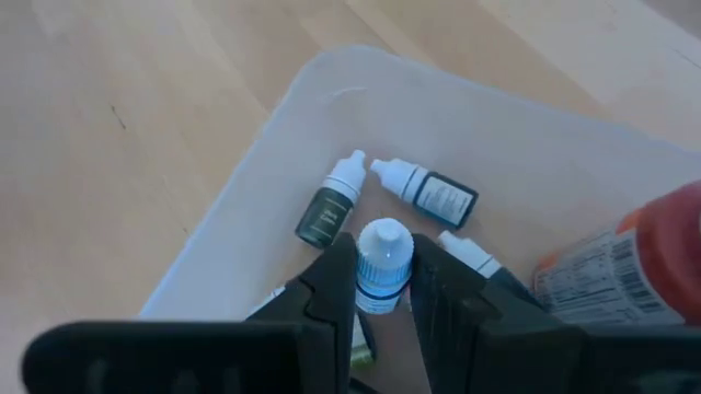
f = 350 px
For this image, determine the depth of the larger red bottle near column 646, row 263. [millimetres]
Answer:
88 millimetres.
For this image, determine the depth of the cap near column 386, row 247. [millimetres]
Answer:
90 millimetres.
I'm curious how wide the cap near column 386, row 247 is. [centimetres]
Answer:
1.4 centimetres.
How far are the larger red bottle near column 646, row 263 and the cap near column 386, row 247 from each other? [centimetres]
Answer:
6.6 centimetres.
